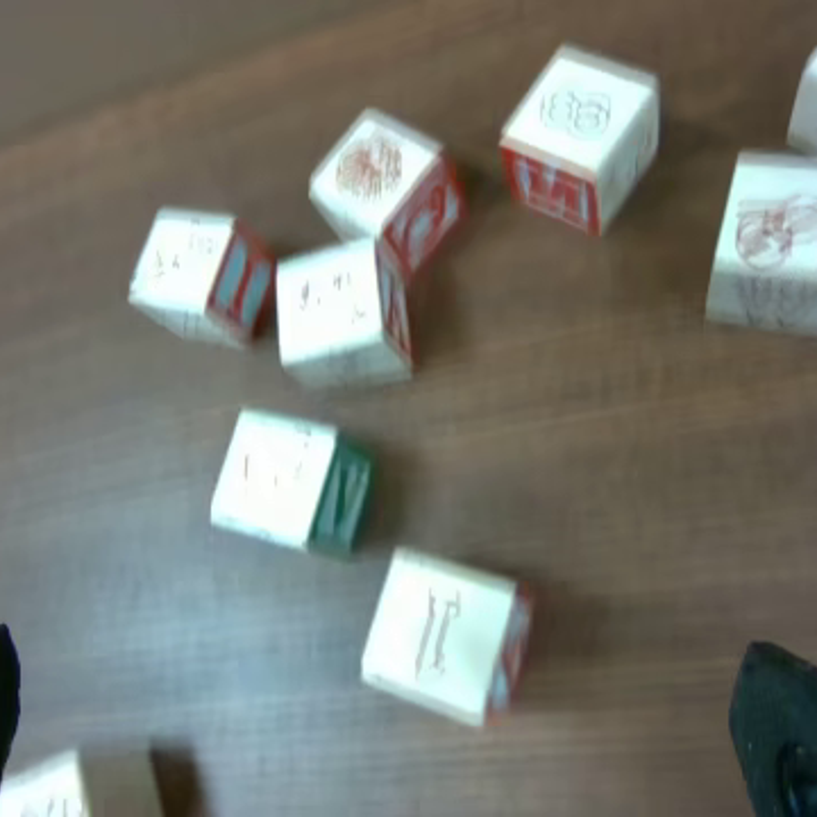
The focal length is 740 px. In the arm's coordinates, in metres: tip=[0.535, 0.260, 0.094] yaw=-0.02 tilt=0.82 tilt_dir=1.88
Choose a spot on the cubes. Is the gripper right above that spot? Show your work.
Cubes: at (441, 636)
Going straight down, the gripper lands at: (485, 671)
Gap right in the picture ≈ -0.010 m
Gap up in the picture ≈ 0.007 m
Picture right, in the arm's axes = (cos(yaw), sin(yaw)) = (cos(-0.02), sin(-0.02)) = (1.000, -0.020)
Picture up, in the arm's axes = (-sin(yaw), cos(yaw)) = (0.020, 1.000)
Move = gap right × picture right + gap up × picture up = -0.010 × (1.000, -0.020) + 0.007 × (0.020, 1.000) = (-0.010, 0.007) m
Goal = tip + move = (0.535, 0.260) + (-0.010, 0.007) = (0.525, 0.267) m
Length of the move = √((-0.010)² + 0.007²) = 0.012 m
Lined up (within 0.02 m)? 0.012 < 0.02, so yes
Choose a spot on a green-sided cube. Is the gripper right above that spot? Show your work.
Green-sided cube: at (289, 482)
Going straight down, the gripper lands at: (485, 671)
Gap right in the picture ≈ -0.050 m
Gap up in the picture ≈ 0.045 m
Picture right, in the arm's axes = (cos(yaw), sin(yaw)) = (cos(-0.02), sin(-0.02)) = (1.000, -0.020)
Picture up, in the arm's axes = (-sin(yaw), cos(yaw)) = (0.020, 1.000)
Move = gap right × picture right + gap up × picture up = -0.050 × (1.000, -0.020) + 0.045 × (0.020, 1.000) = (-0.049, 0.046) m
Goal = tip + move = (0.535, 0.260) + (-0.049, 0.046) = (0.486, 0.306) m
Length of the move = √((-0.049)² + 0.046²) = 0.067 m
Lined up (within 0.02 m)? 0.067 ≥ 0.02, so no
